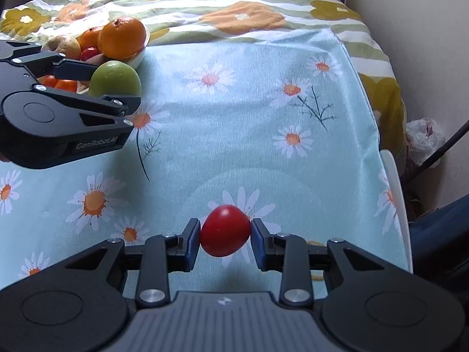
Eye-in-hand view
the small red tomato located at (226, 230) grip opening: 2.6 centimeters
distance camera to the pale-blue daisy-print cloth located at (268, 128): 24.5 centimeters
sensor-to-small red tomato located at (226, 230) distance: 13.3 centimeters
